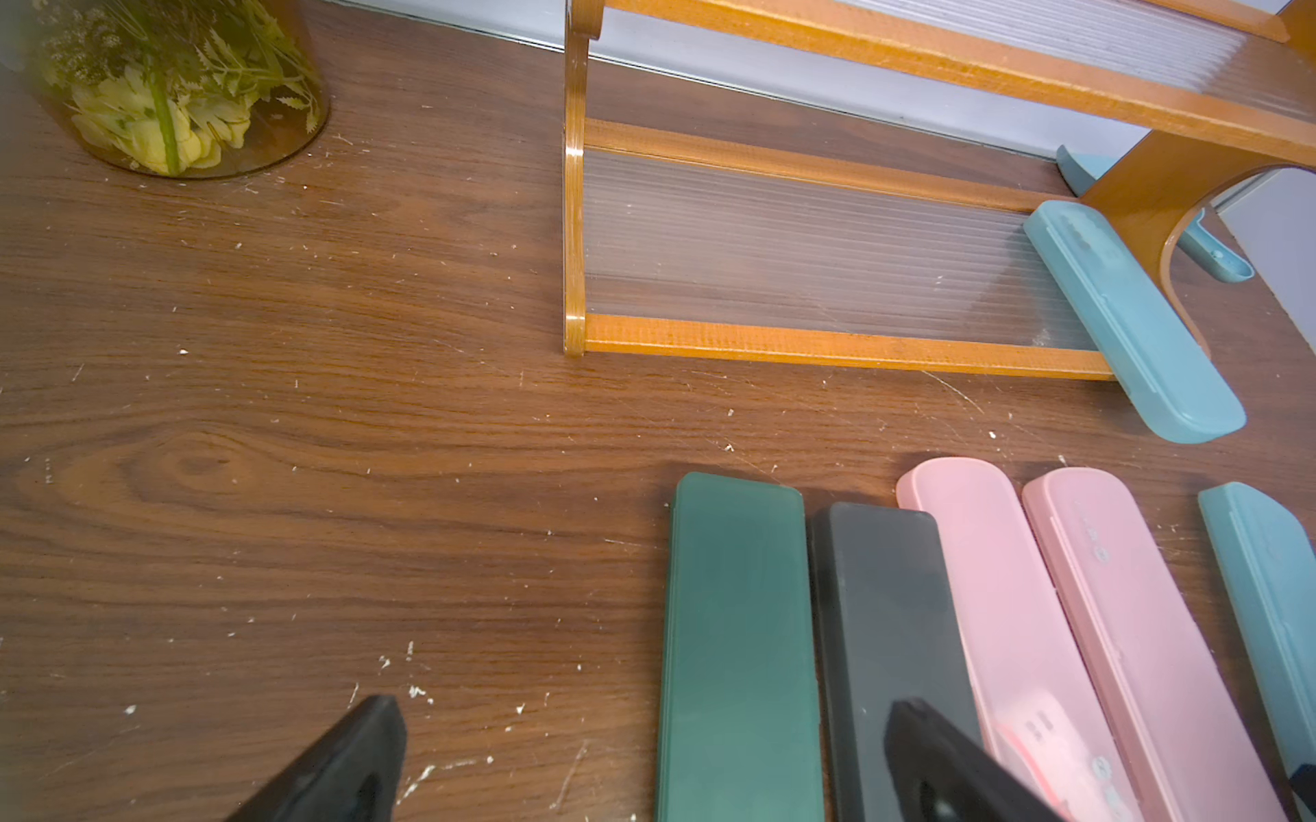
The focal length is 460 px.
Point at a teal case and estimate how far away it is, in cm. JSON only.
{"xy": [737, 731], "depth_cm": 19.9}
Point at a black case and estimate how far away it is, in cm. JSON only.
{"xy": [888, 629], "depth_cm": 23.2}
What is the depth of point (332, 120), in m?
0.323
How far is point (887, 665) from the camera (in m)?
0.225
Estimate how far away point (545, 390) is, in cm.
27.4
